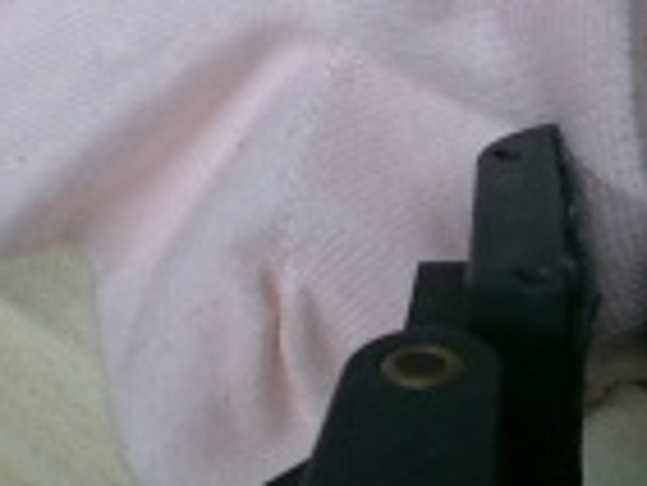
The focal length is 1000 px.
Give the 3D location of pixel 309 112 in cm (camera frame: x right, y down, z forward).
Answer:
(-0.1, -1.3, 10.3)

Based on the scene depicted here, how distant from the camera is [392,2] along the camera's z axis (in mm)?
101

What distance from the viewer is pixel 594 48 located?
0.300 feet

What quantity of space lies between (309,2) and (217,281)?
0.03 m

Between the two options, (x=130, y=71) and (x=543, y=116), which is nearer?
(x=543, y=116)

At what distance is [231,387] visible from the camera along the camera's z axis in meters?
0.11

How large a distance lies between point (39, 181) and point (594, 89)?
0.07 metres

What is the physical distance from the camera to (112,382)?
0.12 metres

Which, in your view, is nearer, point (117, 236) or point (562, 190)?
point (562, 190)

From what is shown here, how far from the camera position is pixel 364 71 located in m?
0.10

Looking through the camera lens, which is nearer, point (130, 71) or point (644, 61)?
point (644, 61)

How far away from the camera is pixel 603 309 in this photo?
8.9 cm

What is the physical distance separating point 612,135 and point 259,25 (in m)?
0.04

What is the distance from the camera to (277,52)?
0.11 meters

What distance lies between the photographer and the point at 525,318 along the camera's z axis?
0.242 feet

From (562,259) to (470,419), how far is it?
1.7 cm

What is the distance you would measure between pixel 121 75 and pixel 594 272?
0.190 ft

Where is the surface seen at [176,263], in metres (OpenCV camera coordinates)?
(-0.015, 0.002, 0.113)

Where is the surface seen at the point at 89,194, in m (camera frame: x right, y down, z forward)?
(-0.026, -0.006, 0.121)

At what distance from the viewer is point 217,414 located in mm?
109

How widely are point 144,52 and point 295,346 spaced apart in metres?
0.04
